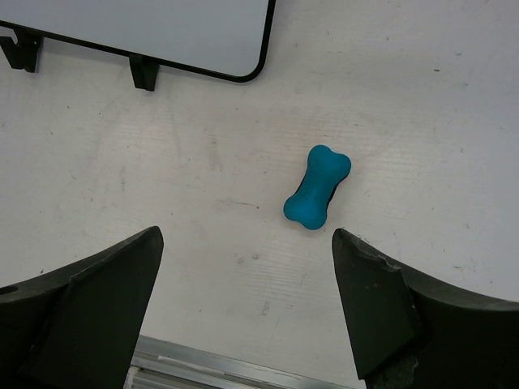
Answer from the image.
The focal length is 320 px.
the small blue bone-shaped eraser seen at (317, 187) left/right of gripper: Right
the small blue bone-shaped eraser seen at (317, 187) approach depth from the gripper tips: 10.3 cm
